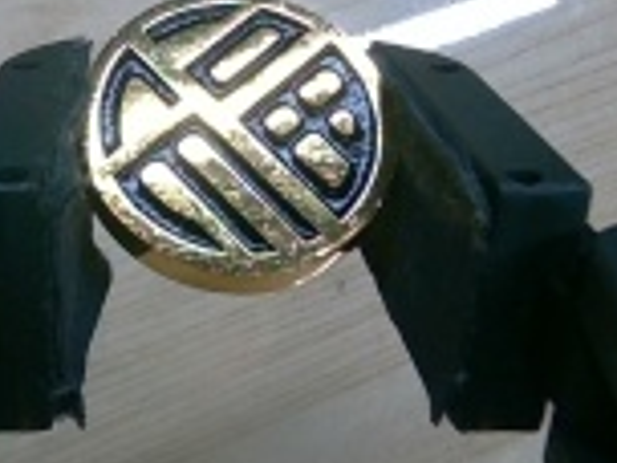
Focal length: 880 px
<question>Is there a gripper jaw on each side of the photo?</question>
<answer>Yes, there is a dark jaw on the left and another on the right.</answer>
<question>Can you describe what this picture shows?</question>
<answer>A shiny round gold piece with a dark inlaid design sits between two dark gripper jaws, above a pale, streaked surface.</answer>
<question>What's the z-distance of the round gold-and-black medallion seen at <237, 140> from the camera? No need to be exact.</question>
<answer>It's roughly 10 cm from the lens.</answer>
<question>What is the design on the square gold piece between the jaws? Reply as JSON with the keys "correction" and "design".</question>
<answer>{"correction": "The gold piece is round, not square.", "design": "raised gold bars and shapes with dark recesses, like a stylized character"}</answer>
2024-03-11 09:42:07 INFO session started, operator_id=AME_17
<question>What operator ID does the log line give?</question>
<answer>The operator ID is AME_17.</answer>
